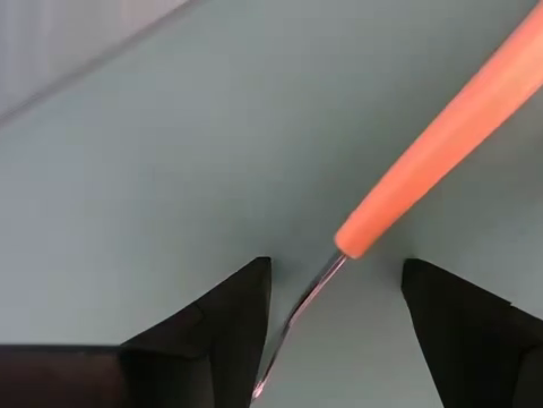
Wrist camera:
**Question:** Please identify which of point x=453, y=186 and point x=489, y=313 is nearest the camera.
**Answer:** point x=489, y=313

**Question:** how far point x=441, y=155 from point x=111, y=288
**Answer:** 4.1 inches

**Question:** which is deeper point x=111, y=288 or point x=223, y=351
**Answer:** point x=111, y=288

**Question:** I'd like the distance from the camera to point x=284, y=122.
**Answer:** 3.9 inches

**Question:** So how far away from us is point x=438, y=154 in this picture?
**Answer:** 3.1 inches

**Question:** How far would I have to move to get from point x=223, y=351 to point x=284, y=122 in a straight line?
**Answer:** 2.3 inches

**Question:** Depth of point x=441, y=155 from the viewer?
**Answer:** 3.1 inches

